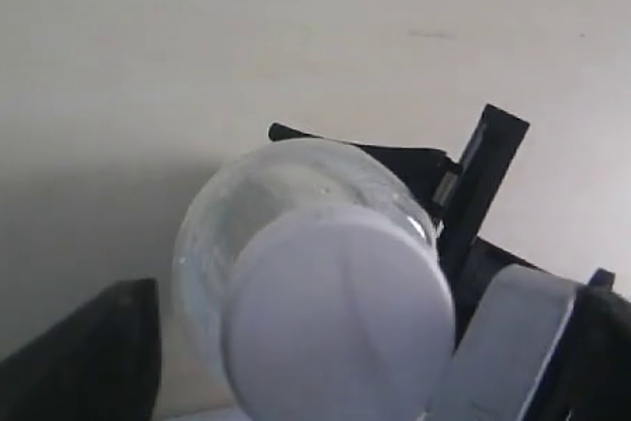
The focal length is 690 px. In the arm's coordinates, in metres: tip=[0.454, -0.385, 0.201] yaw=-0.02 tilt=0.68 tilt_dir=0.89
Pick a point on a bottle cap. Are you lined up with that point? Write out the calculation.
Bottle cap: pixel (337, 330)
Going straight down, the gripper lands at: (374, 335)
Offset right in the image ≈ -0.007 m
Offset up in the image ≈ 0.001 m
Image right, in the arm's axes = (cos(yaw), sin(yaw)) = (cos(-0.02), sin(-0.02)) = (1.000, -0.020)
Image up, in the arm's axes = (-sin(yaw), cos(yaw)) = (0.020, 1.000)
Move = offset right × image right + offset up × image up = -0.007 × (1.000, -0.020) + 0.001 × (0.020, 1.000) = (-0.007, 0.001) m
New position = tip + move = (0.454, -0.385) + (-0.007, 0.001) = (0.447, -0.384) m
Length of the move = √((-0.007)² + 0.001²) = 0.007 m
Lined up (within 0.02 m)? 0.007 < 0.02, so yes
